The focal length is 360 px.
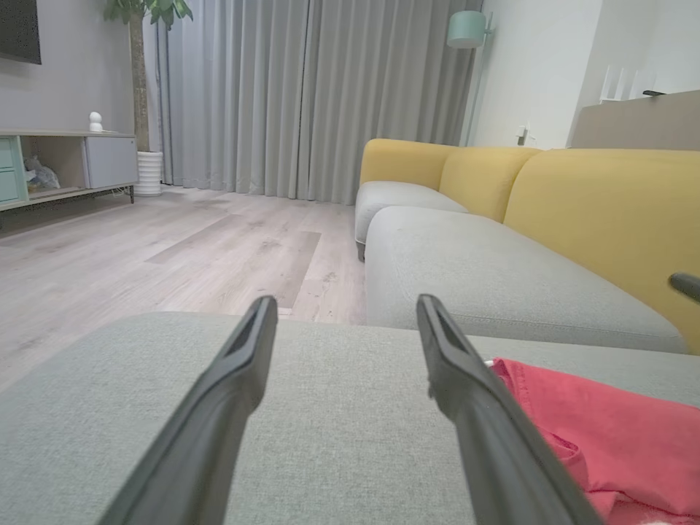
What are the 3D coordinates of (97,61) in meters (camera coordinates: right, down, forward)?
(-1.874, -1.495, 2.597)

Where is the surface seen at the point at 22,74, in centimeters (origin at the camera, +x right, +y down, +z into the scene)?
(-189.5, -109.2, 197.9)

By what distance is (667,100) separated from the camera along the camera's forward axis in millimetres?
1202

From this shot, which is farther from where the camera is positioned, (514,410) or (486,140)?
(486,140)

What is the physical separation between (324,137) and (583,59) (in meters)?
2.316

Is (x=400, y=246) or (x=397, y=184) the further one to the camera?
(x=397, y=184)

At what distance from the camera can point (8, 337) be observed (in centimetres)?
92.9

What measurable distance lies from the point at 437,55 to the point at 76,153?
301.3cm

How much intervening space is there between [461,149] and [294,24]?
201.0cm

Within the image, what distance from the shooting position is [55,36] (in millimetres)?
2188

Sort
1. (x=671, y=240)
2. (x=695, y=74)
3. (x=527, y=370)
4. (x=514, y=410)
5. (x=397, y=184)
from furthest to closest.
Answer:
(x=397, y=184) → (x=695, y=74) → (x=671, y=240) → (x=527, y=370) → (x=514, y=410)

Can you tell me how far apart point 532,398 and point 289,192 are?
3.612m

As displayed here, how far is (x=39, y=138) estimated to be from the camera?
82.41 inches

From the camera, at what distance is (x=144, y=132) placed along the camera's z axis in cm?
289.4

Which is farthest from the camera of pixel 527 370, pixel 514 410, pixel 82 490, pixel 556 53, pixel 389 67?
pixel 389 67

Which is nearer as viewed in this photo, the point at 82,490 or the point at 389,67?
the point at 82,490

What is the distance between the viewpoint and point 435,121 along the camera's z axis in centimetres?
350.0

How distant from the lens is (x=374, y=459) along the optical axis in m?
0.243

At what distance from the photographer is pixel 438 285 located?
2.262ft

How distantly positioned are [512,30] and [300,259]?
2.266 m

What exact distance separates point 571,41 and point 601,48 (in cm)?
21.6

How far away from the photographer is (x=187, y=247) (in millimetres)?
1820

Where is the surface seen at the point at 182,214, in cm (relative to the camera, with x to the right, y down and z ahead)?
(-117.6, -33.5, 249.3)
